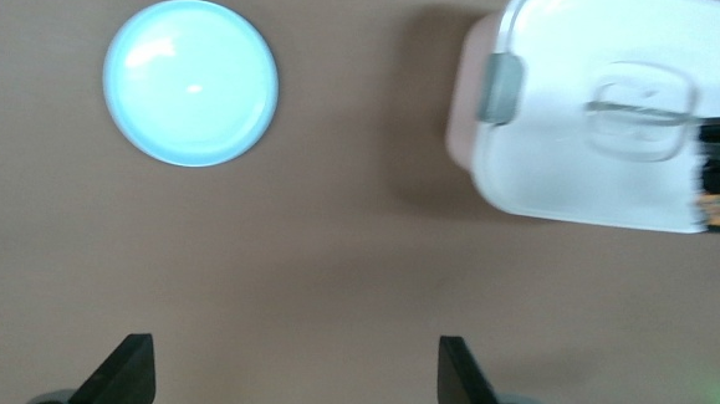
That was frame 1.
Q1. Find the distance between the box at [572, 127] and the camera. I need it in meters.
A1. Close to 0.475 m.

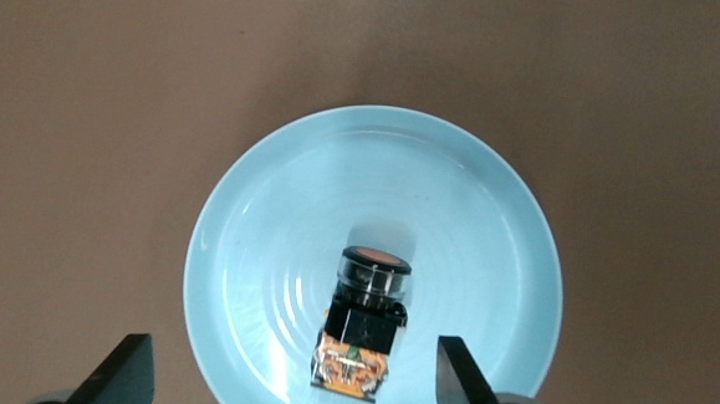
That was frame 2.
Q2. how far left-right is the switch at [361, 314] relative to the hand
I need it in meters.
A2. Close to 0.026 m right.

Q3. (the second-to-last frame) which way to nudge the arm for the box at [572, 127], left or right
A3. Right for the box at [572, 127].

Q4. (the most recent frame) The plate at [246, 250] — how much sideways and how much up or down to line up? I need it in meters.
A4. Slide 0.031 m left and 0.018 m up.

